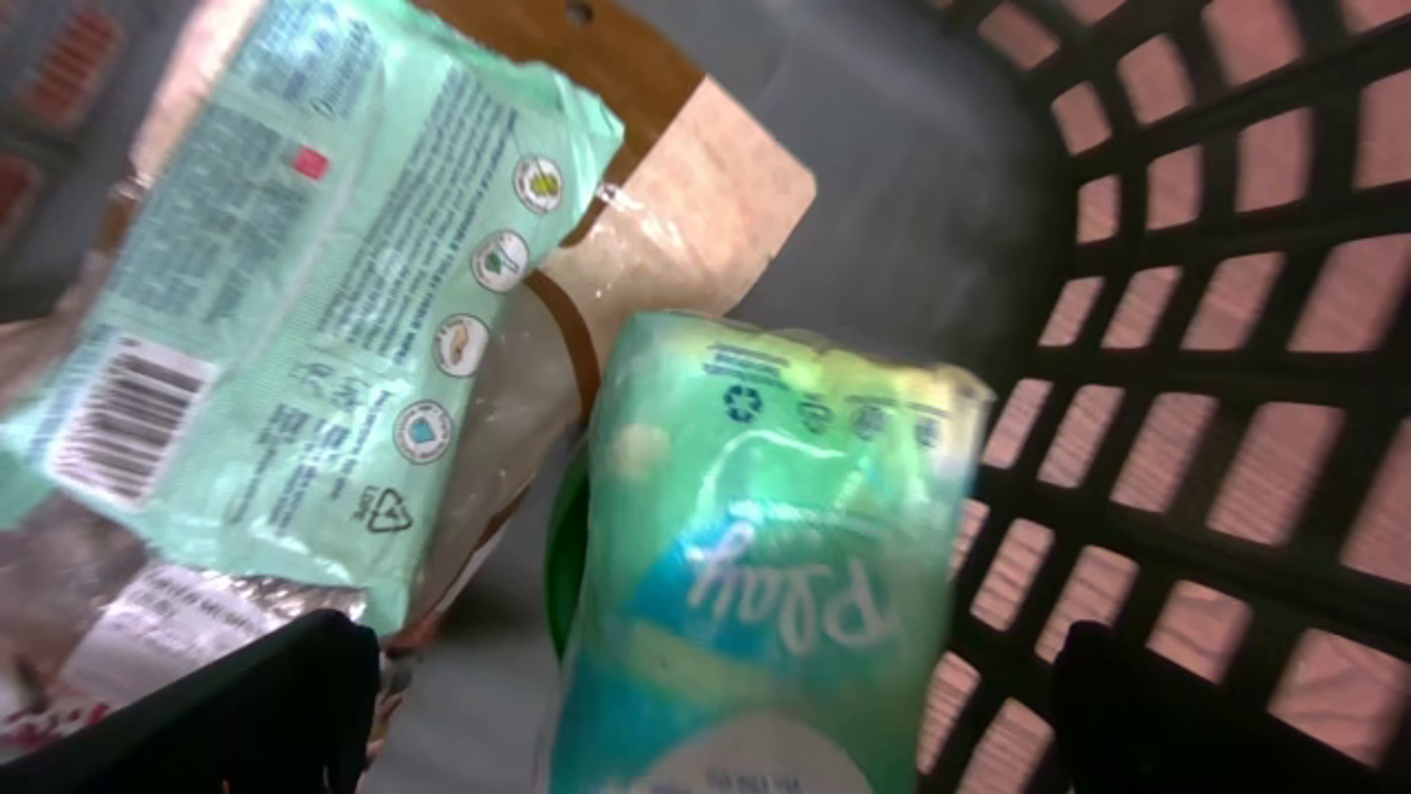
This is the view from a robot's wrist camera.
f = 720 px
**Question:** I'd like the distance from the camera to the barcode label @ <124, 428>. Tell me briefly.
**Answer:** Somewhere near 0.126 metres.

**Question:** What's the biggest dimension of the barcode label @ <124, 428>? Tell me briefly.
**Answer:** About 0.028 metres, I think.

